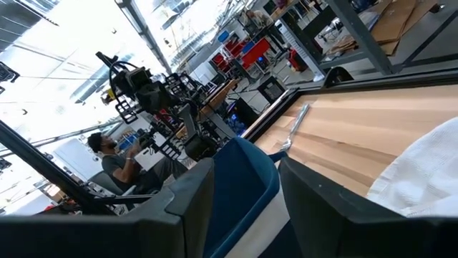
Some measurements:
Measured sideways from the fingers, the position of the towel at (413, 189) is 20 centimetres right.
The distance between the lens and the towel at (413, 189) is 26 centimetres.
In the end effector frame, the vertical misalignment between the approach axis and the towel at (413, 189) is 10 centimetres down.
